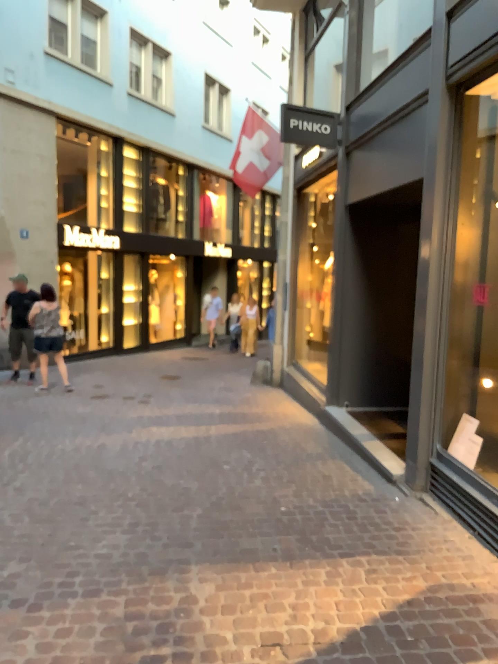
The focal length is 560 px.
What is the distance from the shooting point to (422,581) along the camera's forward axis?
2672 mm

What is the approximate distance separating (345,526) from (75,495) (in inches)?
72.1

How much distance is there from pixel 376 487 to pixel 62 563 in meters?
2.23

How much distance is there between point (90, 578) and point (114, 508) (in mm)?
934

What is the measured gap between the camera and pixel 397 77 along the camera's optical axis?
4695 millimetres

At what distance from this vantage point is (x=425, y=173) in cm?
394

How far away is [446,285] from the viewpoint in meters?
3.86

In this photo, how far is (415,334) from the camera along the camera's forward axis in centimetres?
406

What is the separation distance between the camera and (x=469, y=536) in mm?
3217

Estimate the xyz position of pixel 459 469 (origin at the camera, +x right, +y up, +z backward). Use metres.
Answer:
(1.36, -0.93, -3.61)

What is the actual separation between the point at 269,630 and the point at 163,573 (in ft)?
2.26

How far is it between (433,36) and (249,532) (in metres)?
3.45

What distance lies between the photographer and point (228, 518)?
136 inches

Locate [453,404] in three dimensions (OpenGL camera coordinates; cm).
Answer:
(146, -57, -398)

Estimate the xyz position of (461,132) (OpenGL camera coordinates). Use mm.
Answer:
(1437, 1294, -3764)

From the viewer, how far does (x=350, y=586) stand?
8.55 feet

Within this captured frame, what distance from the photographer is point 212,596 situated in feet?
8.27
